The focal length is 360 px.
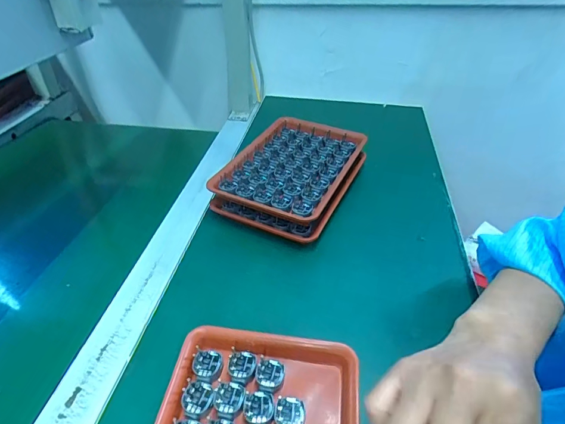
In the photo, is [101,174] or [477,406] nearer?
[477,406]

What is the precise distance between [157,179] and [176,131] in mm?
241

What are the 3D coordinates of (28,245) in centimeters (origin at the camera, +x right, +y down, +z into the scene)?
(-59.7, 7.8, 85.5)

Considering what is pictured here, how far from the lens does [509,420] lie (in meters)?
0.19

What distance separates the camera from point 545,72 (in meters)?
0.73

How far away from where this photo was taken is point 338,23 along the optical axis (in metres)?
0.75

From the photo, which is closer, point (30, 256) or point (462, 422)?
point (462, 422)

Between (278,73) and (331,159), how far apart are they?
335 mm

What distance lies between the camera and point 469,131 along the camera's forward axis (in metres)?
0.82

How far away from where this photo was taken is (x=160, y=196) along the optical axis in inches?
40.37

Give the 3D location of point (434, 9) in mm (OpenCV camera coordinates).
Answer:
(278, -370, 664)

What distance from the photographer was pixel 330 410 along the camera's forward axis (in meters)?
0.31

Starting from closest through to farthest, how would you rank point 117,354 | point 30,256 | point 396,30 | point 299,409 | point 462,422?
point 462,422 → point 299,409 → point 117,354 → point 396,30 → point 30,256

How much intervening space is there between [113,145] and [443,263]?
0.78m

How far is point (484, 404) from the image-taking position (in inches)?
7.54

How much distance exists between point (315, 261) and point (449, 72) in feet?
1.80

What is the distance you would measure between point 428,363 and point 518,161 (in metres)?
0.84

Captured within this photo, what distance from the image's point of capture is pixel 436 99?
30.58 inches

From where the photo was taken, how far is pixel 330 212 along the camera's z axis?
1.583 feet

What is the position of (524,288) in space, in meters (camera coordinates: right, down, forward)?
(0.200, 0.063, 0.300)

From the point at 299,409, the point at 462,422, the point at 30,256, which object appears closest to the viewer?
the point at 462,422

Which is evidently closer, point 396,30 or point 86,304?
point 396,30

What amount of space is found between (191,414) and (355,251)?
10.16 inches
